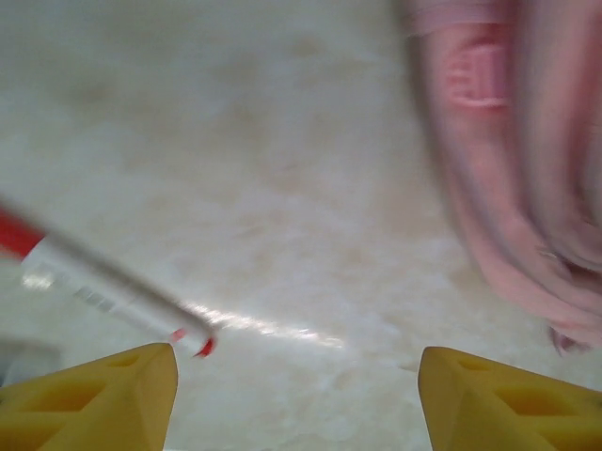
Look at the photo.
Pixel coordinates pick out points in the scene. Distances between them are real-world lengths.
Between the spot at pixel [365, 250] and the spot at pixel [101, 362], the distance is 0.191 m.
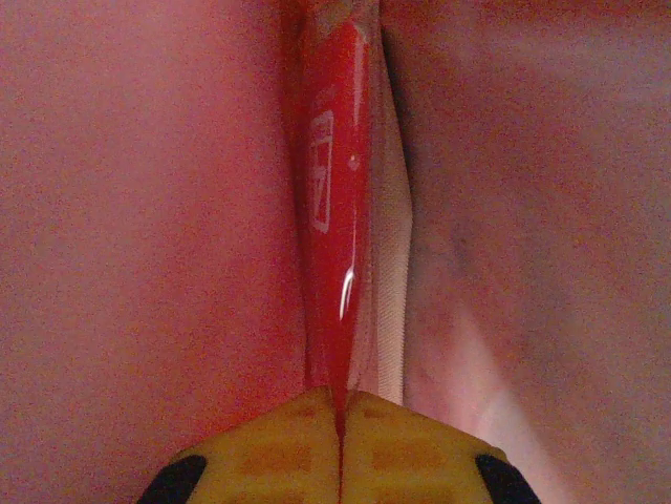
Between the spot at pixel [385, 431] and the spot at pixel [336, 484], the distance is 0.016 m.
